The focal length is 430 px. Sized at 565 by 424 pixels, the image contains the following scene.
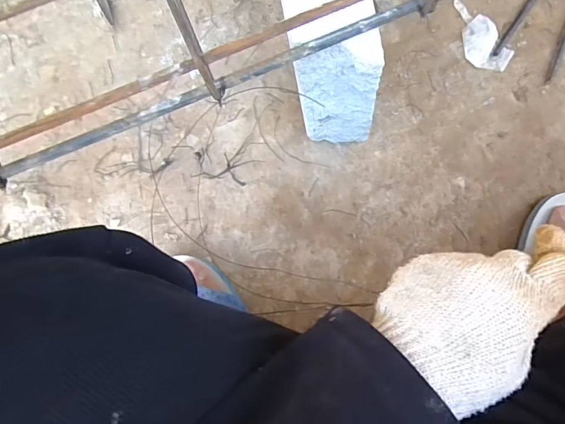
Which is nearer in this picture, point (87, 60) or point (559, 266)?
point (559, 266)

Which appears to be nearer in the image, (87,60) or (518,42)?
(518,42)

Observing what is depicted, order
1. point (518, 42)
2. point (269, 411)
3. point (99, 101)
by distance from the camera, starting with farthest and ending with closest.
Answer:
1. point (518, 42)
2. point (99, 101)
3. point (269, 411)

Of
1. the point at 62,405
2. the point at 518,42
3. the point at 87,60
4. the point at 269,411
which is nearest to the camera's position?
the point at 62,405

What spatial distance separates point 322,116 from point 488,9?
281mm

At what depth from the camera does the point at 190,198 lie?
1.845ft

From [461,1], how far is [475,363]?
0.50 meters

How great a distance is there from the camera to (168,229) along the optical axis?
0.56 metres

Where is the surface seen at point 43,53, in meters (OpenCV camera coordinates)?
(-0.312, -0.211, 0.581)

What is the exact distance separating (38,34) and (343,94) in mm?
428

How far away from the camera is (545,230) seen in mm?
255

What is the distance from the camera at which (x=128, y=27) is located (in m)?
0.56

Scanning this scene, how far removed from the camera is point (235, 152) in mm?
554

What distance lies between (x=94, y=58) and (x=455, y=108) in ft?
1.56

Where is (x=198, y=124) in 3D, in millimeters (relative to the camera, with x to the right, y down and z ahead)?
(-107, -115, 562)

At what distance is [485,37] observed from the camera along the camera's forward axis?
52.3 cm

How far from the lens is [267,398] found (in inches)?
9.93

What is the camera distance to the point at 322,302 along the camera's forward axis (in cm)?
53.5

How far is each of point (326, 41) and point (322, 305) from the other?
321 mm

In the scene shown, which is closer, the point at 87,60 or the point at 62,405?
the point at 62,405

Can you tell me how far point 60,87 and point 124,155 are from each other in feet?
0.41

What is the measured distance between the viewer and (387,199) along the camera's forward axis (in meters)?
0.53

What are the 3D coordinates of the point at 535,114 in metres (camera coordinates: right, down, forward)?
(0.325, -0.125, 0.520)
